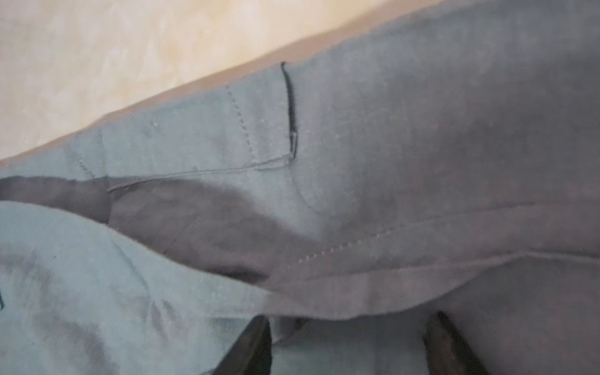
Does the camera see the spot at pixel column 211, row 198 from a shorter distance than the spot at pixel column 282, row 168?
no
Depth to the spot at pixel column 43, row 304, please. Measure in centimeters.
21
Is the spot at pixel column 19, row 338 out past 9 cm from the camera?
yes
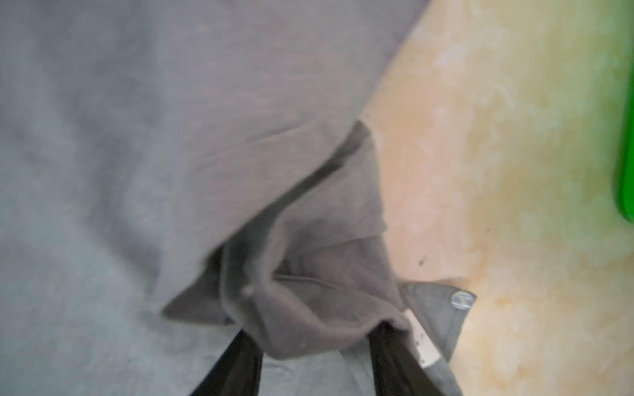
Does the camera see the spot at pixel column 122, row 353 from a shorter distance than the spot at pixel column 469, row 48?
yes
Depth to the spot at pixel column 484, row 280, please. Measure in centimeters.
15
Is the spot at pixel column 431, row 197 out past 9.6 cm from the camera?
yes
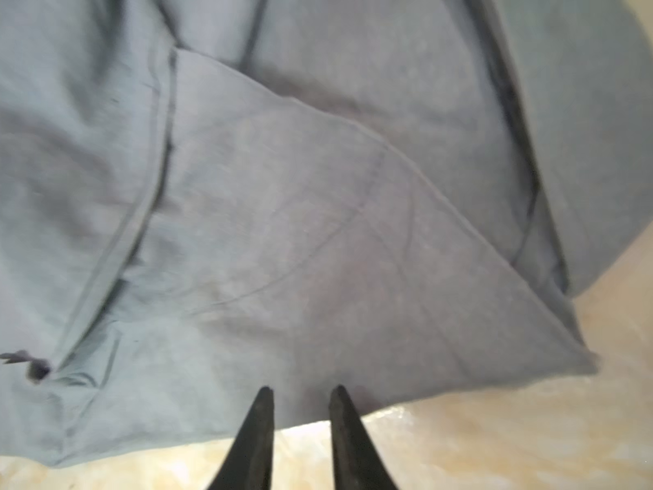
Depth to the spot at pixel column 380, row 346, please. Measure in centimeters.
10
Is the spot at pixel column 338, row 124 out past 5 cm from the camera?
yes
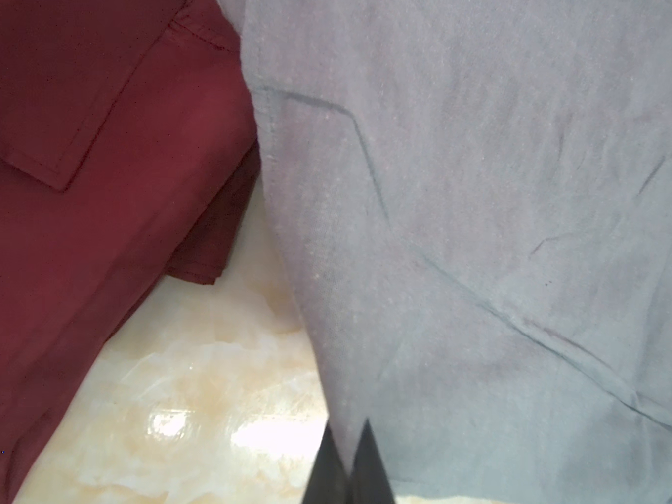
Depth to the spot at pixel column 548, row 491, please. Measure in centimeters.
20
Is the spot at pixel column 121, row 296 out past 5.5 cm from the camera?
yes
